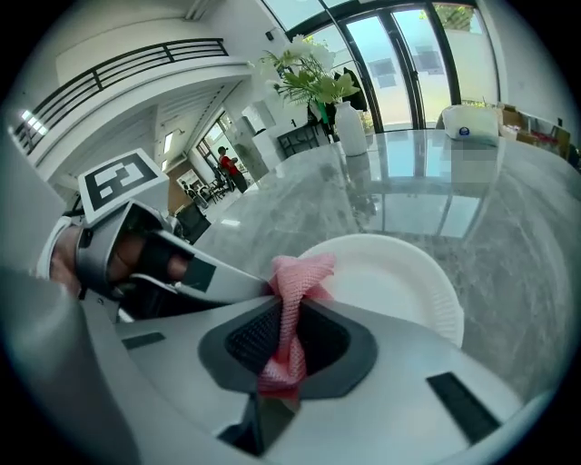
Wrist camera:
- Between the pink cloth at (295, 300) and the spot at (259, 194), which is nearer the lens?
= pink cloth at (295, 300)
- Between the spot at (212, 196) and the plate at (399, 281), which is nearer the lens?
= plate at (399, 281)
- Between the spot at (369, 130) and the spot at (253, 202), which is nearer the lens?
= spot at (253, 202)
